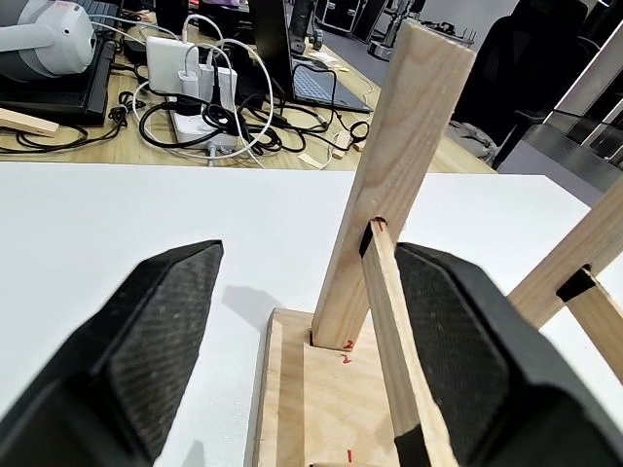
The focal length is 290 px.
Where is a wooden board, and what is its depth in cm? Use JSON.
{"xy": [429, 67], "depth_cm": 12.4}
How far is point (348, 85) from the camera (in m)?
0.975
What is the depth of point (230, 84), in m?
0.502
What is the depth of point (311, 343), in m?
0.244
